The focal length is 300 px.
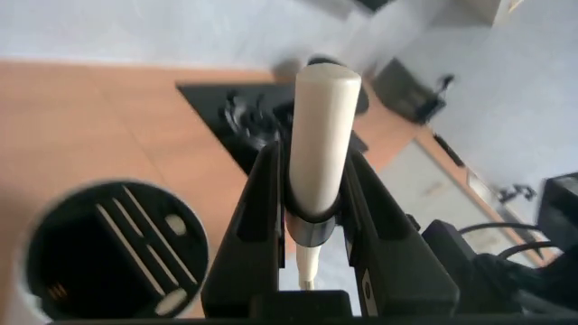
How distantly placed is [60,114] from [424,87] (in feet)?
5.195

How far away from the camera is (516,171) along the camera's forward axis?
5.358 feet

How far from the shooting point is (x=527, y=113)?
152.8 cm

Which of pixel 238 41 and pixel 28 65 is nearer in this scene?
pixel 28 65

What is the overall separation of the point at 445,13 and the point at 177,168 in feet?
5.526

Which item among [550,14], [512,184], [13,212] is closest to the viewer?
[13,212]

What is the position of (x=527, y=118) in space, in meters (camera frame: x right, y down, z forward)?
(1.270, -0.251, 1.534)

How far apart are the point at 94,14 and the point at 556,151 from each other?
2.032 metres

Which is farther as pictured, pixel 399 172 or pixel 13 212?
pixel 399 172

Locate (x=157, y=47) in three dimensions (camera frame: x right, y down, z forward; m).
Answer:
(-0.311, -0.280, 0.683)

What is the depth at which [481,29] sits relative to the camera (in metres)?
1.520

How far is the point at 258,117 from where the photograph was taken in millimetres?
769

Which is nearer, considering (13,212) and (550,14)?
(13,212)

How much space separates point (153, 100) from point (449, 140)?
169.3 centimetres

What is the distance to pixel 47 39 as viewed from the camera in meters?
0.536

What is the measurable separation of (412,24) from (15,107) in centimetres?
161.6

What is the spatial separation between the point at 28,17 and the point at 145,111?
0.237 m

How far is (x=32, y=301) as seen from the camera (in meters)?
0.180

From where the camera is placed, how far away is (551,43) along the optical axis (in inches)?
54.65

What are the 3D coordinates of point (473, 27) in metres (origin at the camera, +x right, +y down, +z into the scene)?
(0.981, -0.736, 1.535)

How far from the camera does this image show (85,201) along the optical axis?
0.799 feet

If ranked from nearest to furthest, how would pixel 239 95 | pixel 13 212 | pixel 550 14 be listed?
1. pixel 13 212
2. pixel 239 95
3. pixel 550 14

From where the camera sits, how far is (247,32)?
815mm
